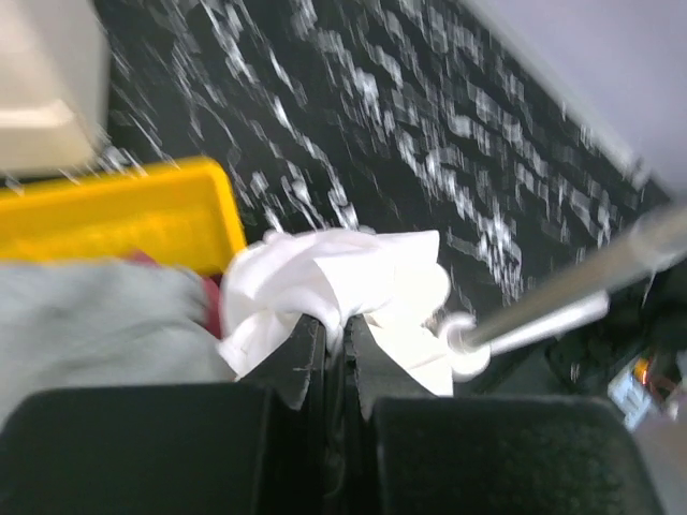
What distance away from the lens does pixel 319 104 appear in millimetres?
522

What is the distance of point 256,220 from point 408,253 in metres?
0.31

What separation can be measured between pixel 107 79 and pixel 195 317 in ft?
1.24

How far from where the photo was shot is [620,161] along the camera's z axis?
1.986 feet

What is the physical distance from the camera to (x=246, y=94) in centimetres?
50.5

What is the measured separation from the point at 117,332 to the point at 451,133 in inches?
18.76

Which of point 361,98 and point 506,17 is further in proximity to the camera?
point 506,17

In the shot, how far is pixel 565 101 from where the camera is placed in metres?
0.62

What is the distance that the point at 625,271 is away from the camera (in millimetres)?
212

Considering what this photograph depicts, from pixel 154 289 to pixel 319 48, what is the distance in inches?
17.70

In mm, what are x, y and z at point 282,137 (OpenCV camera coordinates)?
(-73, -146, 494)

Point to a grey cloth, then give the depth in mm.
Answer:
[85,322], 191 mm

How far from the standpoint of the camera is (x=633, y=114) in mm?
636

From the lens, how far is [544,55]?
2.291 ft

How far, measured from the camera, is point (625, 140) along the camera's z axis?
661 mm

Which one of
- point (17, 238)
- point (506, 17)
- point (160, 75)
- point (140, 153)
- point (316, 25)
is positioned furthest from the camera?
point (506, 17)

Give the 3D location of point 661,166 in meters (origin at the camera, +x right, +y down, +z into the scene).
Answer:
(0.490, -0.147, 0.640)

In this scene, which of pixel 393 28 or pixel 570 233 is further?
pixel 393 28
